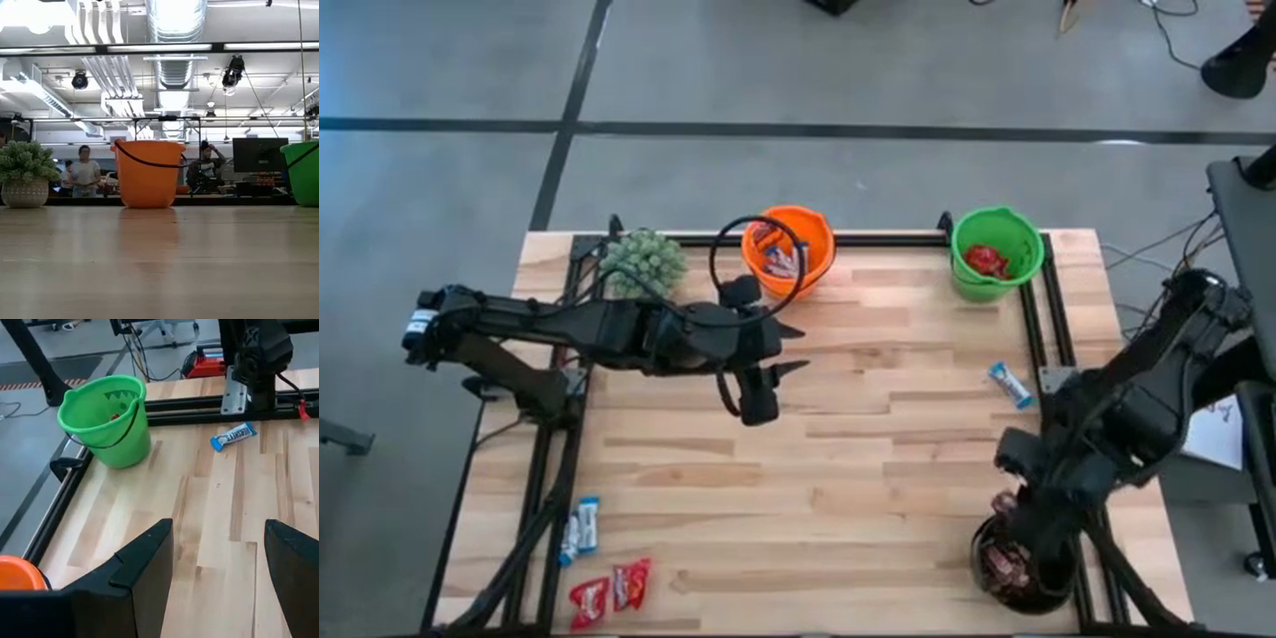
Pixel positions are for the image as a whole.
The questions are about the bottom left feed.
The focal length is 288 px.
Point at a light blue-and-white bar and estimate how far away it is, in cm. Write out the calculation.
Location: (233, 434)
Opposite edges: (212, 446), (253, 427)
Apparent size = √((253 − 212)² + (446 − 427)²) = 45 px
Physical size ≈ 9.2 cm
Depth = focal length × physical size / apparent size = 288 × 9.2 / 45 = 58.9 cm
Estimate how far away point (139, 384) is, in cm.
53.5
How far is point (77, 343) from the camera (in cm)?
327.5
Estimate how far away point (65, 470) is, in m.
0.605
